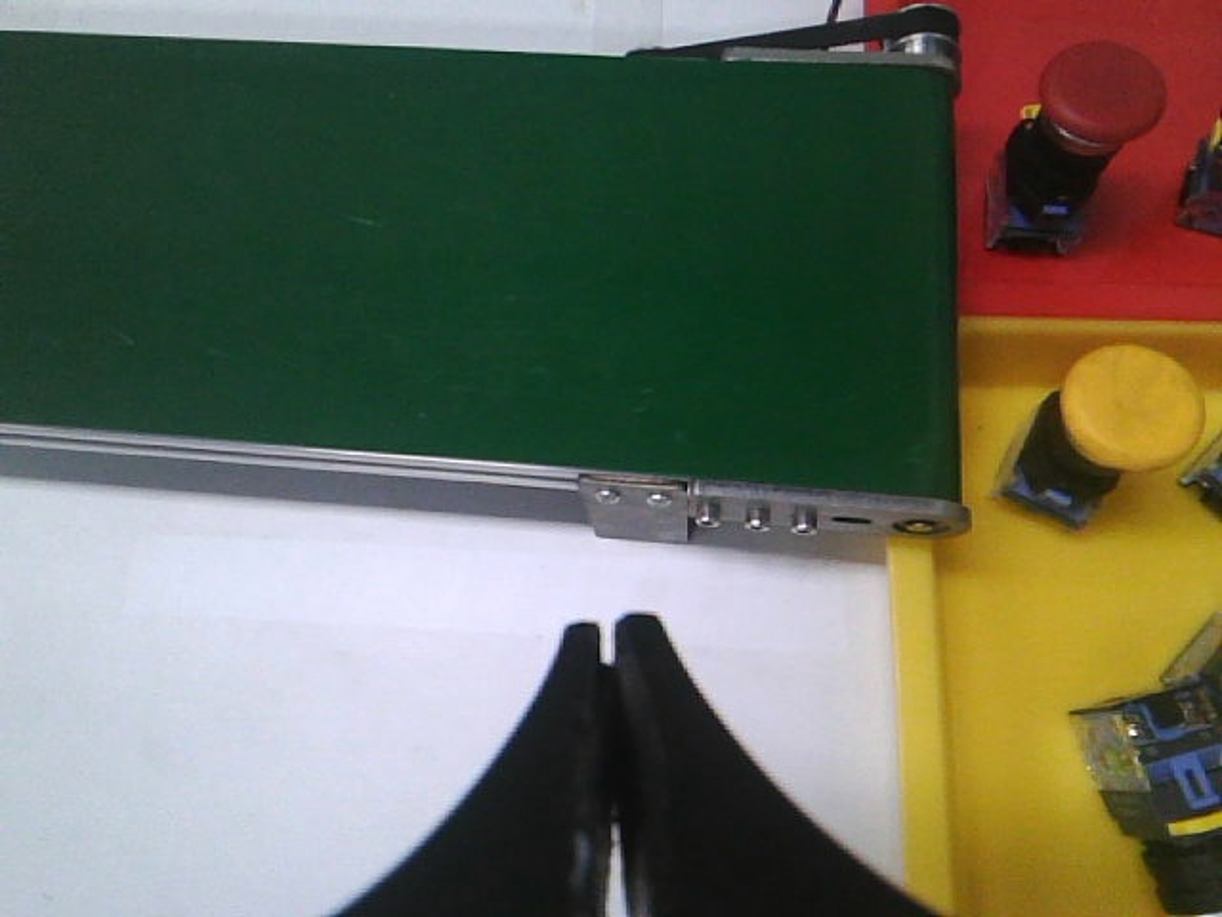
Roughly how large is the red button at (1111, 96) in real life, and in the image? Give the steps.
Physical span ~ 3.7 cm
Edges: (1048, 65), (1158, 119)
Span in the image = sqrt((1158 - 1048)**2 + (119 - 65)**2) = 123 px
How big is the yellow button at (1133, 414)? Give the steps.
Physical span ~ 3.7 cm
Edges: (1133, 344), (1133, 470)
Span in the image = 470 - 344 = 126 px
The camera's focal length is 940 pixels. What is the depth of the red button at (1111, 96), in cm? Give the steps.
Depth = focal length * physical span / span in the image = 940 * 3.7 / 123 = 28.3 cm
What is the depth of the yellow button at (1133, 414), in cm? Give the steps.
Depth = focal length * physical span / span in the image = 940 * 3.7 / 126 = 27.6 cm
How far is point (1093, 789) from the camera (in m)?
0.30
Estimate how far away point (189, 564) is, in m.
0.35
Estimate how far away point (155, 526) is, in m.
0.35
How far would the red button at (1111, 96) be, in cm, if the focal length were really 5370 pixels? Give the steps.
Depth = focal length * physical span / span in the image = 5370 * 3.7 / 123 = 161.5 cm
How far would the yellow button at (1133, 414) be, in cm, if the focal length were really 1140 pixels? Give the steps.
Depth = focal length * physical span / span in the image = 1140 * 3.7 / 126 = 33.5 cm
